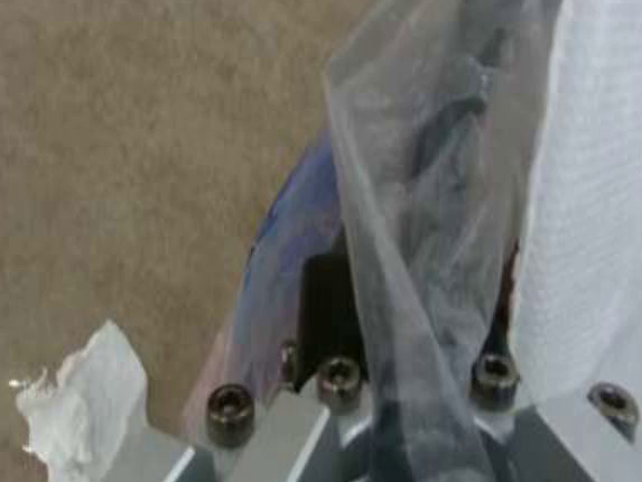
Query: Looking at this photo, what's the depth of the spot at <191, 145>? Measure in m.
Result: I'd estimate 0.545 m.
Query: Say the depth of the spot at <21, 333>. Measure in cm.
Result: I'd estimate 44.2 cm.
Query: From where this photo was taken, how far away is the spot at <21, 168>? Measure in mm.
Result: 496 mm from the camera.
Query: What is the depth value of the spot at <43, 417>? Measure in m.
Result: It's about 0.407 m away.
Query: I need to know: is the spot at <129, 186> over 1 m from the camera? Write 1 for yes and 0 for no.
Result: 0
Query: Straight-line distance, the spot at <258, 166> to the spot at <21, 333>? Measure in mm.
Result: I get 237 mm.
